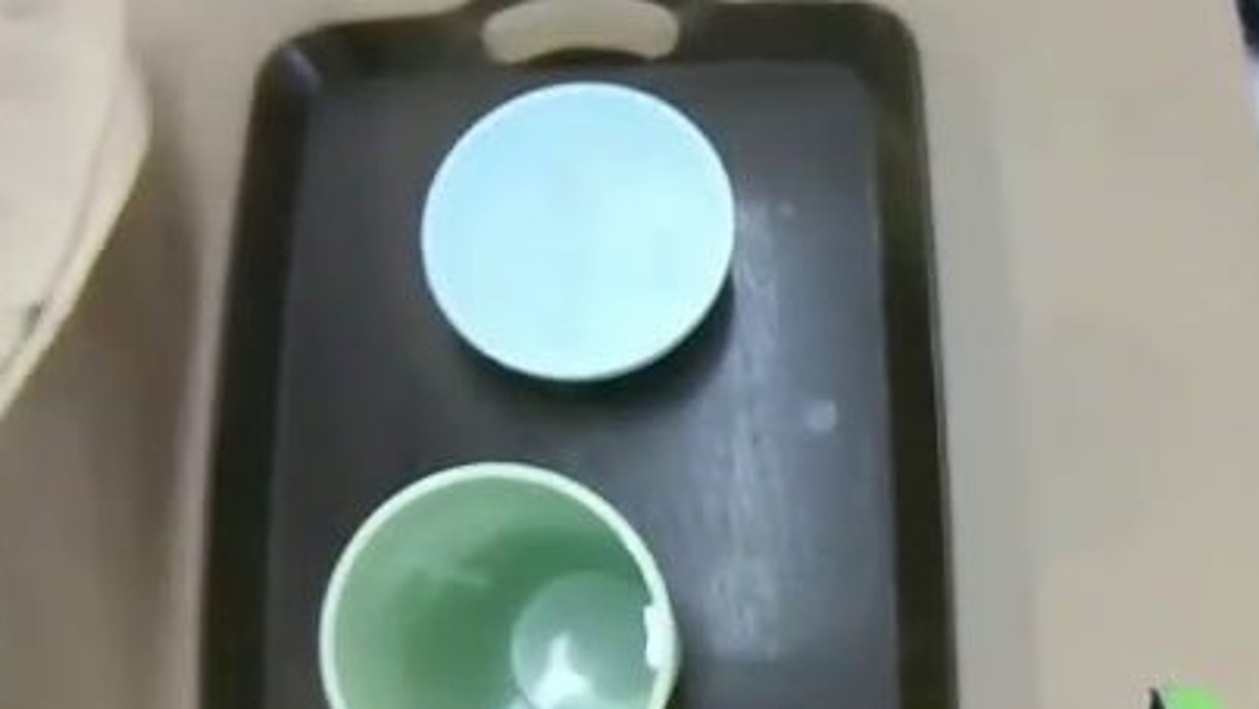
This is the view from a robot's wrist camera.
The span of the light blue bowl at 576,223 from edge to edge is 115 mm.
From the viewpoint of this photo, the light blue bowl at 576,223 is 406 mm away.
